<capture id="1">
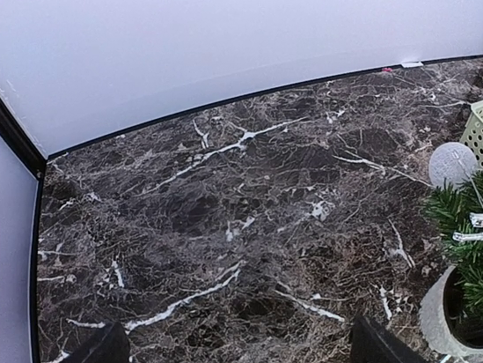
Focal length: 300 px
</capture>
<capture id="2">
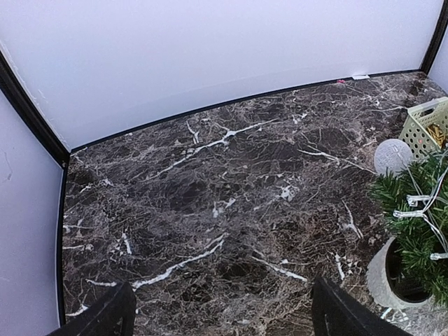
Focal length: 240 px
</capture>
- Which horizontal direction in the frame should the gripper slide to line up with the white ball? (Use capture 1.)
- Right
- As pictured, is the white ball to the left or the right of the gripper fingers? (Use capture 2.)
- Right
